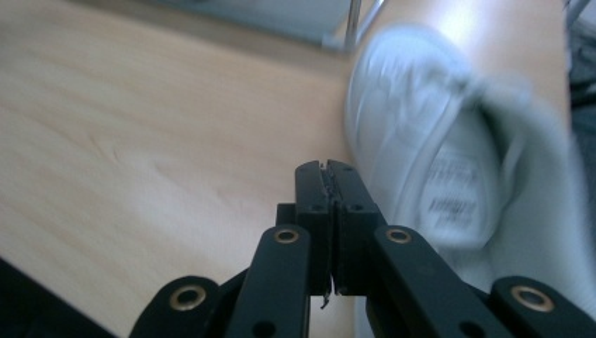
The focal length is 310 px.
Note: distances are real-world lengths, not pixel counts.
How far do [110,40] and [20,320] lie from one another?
28.9 cm

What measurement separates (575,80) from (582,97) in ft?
0.49

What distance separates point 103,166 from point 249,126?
119mm

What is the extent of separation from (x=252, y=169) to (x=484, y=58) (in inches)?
10.77

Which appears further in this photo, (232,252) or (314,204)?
(232,252)

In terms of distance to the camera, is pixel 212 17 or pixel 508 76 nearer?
pixel 508 76

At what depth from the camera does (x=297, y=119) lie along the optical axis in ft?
0.88

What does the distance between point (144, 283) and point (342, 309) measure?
121mm

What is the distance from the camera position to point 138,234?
205 mm

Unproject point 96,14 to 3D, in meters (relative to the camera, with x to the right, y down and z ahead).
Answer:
(-0.247, -0.189, 0.372)

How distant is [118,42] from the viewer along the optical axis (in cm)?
33.8

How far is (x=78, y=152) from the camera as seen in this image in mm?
246

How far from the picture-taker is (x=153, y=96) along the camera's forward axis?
0.937 feet

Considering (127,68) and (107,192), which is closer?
(107,192)

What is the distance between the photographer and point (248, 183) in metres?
0.23

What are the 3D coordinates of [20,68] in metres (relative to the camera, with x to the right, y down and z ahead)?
(-0.284, -0.102, 0.311)

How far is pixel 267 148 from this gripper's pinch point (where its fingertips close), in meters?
0.14

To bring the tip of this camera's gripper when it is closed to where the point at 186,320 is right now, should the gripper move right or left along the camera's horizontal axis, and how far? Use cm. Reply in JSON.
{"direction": "left", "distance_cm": 2.8}

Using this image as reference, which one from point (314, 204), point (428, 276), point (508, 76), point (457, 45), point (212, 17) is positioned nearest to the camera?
point (428, 276)

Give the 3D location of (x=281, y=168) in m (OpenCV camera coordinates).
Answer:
(-0.012, 0.000, 0.237)

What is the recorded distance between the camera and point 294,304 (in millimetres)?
52

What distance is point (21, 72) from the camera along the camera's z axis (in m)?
0.31

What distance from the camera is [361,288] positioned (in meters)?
0.08

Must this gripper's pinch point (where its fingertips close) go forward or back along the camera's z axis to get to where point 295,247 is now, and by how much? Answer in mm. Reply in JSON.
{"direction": "back", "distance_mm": 43}

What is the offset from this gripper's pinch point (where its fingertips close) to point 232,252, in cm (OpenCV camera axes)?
(-5.1, 4.8, 8.5)

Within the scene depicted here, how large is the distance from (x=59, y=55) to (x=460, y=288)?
416 millimetres

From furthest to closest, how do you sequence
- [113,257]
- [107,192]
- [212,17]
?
[212,17], [107,192], [113,257]
